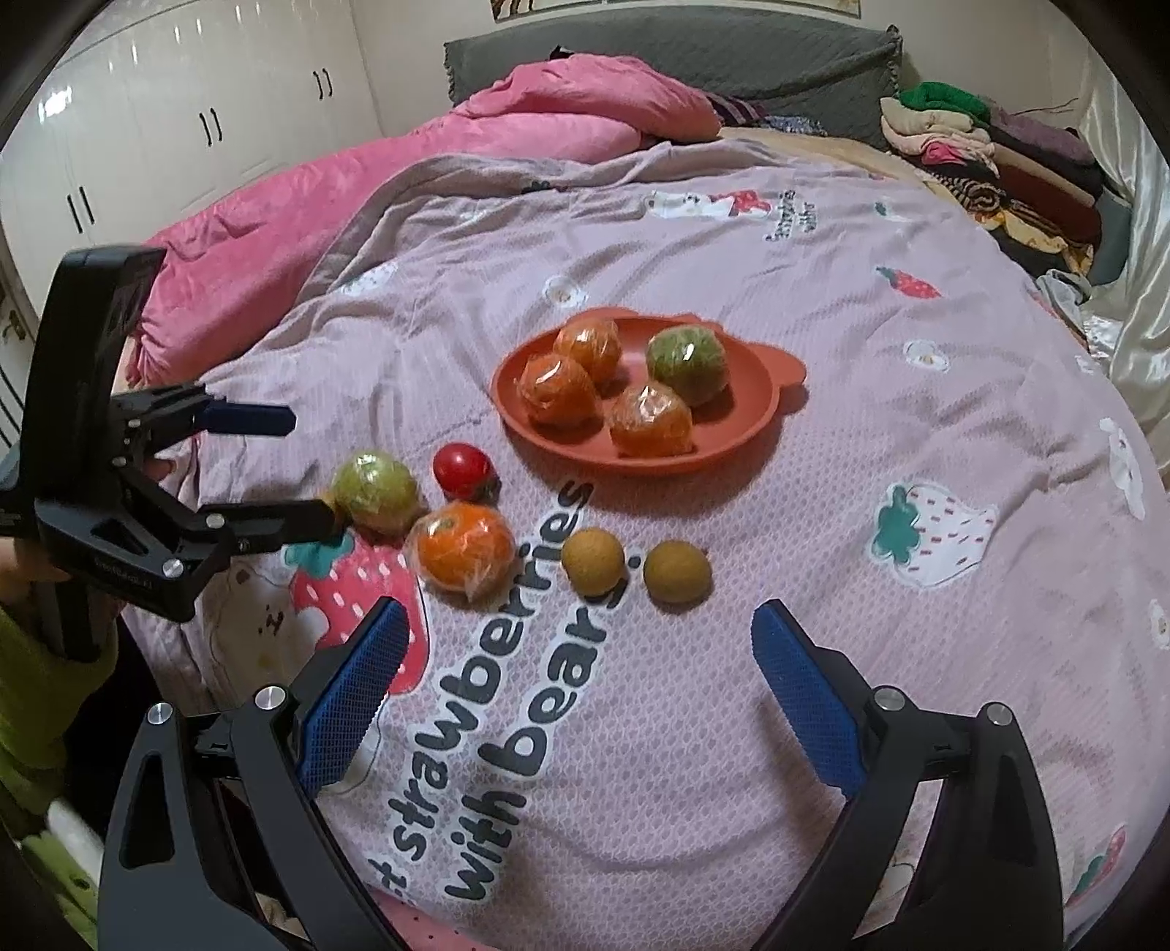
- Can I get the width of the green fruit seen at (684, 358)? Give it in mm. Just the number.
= 41
